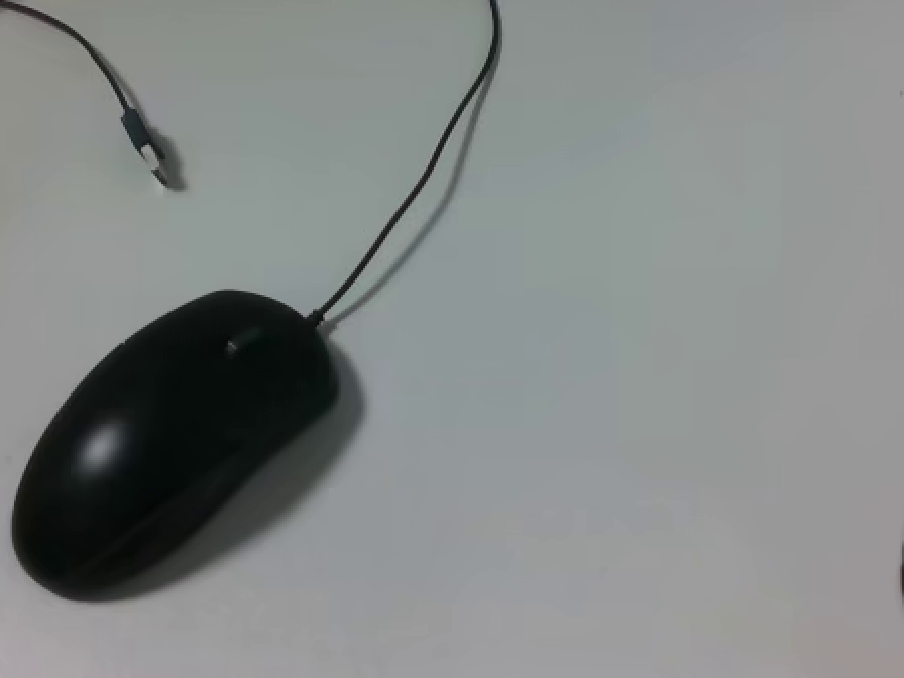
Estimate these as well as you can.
The black mouse at (206, 390) sideways from the fingers: how far in centimeters?
Answer: left 5.4
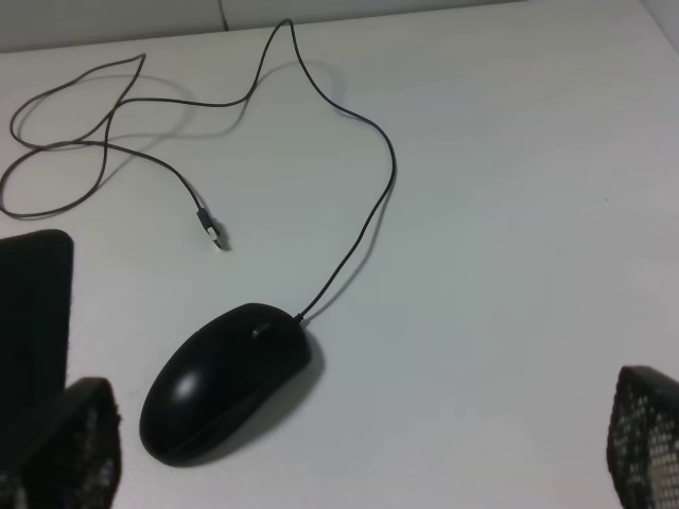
The black mouse at (234, 363) sideways from the fingers: how far in centimeters?
Answer: left 5.7
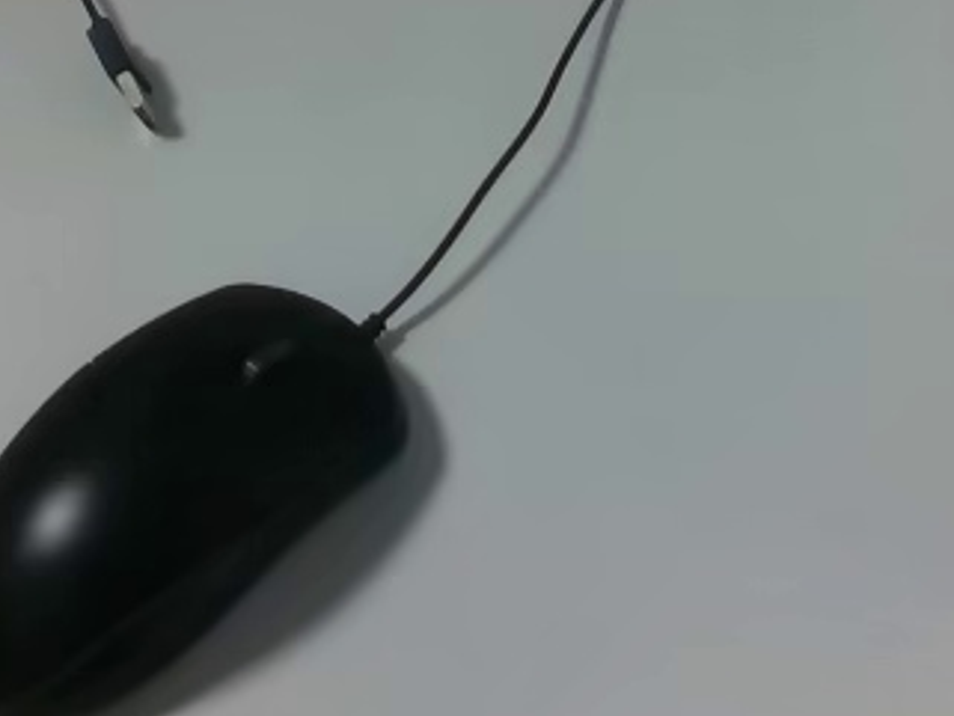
The small plug at (108, 43) sideways from the fingers: how far in centimeters?
Answer: left 9.3
